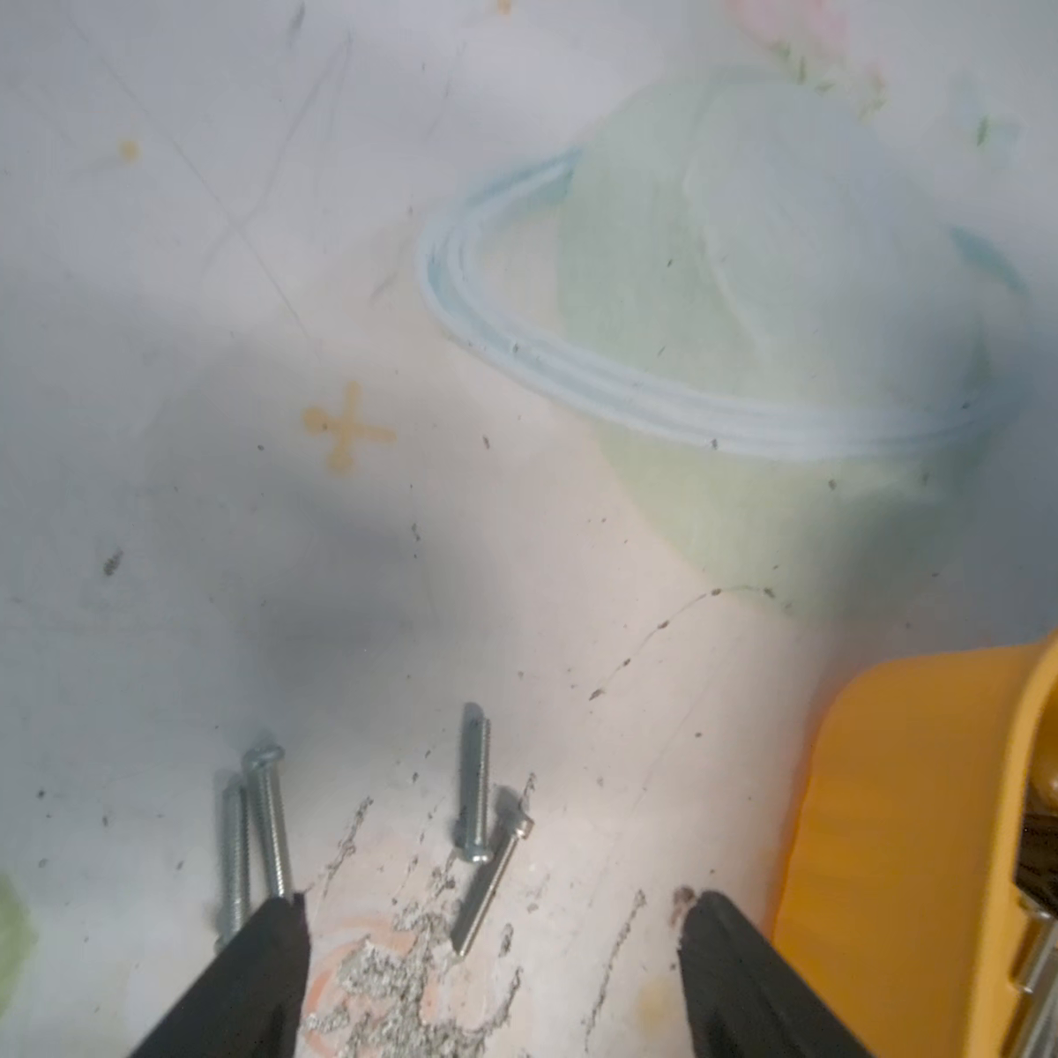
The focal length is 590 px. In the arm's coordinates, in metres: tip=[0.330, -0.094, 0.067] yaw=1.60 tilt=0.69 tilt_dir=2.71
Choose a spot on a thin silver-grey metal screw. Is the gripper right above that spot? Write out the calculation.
Thin silver-grey metal screw: at (473, 912)
Where the gripper would land: (411, 811)
Error right in the image ≈ 0.016 m
Error up in the image ≈ -0.023 m
Image right, in the arm's axes = (cos(yaw), sin(yaw)) = (cos(1.60), sin(1.60)) = (-0.029, 1.000)
Image up, in the arm's axes = (-sin(yaw), cos(yaw)) = (-1.000, -0.029)
Move = error right * image right + error up * image up = 0.016 * (-0.029, 1.000) + (-0.023) * (-1.000, -0.029) = (0.023, 0.017) m
Target = tip + move = (0.330, -0.094) + (0.023, 0.017) = (0.353, -0.077) m
Length of the move = sqrt(0.023^2 + 0.017^2) = 0.029 m
Lined up (within 0.02 m)? 0.029 >= 0.02, so no
